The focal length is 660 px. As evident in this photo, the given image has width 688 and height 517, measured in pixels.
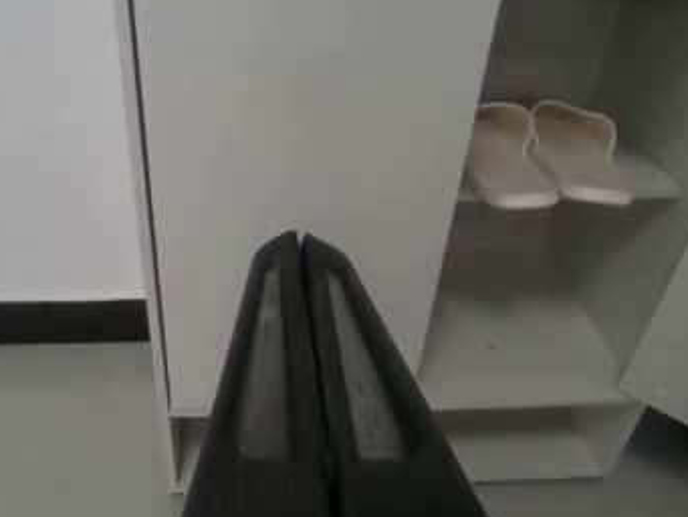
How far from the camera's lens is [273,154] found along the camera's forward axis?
0.454m

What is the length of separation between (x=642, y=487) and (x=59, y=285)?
0.716 metres

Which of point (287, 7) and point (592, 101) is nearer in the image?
point (287, 7)

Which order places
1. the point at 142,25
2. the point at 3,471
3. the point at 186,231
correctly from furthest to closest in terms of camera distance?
1. the point at 3,471
2. the point at 186,231
3. the point at 142,25

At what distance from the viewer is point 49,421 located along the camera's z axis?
724 mm

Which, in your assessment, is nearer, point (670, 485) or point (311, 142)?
point (311, 142)

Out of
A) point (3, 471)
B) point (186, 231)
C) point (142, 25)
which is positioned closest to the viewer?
point (142, 25)

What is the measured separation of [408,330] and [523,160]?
187mm

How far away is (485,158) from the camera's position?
2.023 ft

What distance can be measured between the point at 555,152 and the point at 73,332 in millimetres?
587

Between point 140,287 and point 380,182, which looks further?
point 140,287

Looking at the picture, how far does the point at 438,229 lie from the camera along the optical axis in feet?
1.715

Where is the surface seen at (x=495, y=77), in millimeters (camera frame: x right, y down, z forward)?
(156, -192, 745)

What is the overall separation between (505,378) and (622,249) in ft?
0.569

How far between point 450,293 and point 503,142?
0.677ft

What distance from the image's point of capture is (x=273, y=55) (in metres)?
0.414

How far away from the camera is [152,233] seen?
1.511 ft

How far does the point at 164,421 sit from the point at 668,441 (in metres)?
0.599

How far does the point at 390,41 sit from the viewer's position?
1.407ft

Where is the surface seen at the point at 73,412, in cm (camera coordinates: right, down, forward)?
(-31.7, 18.1, 73.4)

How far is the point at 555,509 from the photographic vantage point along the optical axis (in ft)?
2.453

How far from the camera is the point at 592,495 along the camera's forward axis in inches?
30.26

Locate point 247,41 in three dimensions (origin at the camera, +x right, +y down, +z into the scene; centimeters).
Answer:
(-6.0, -13.2, 40.5)
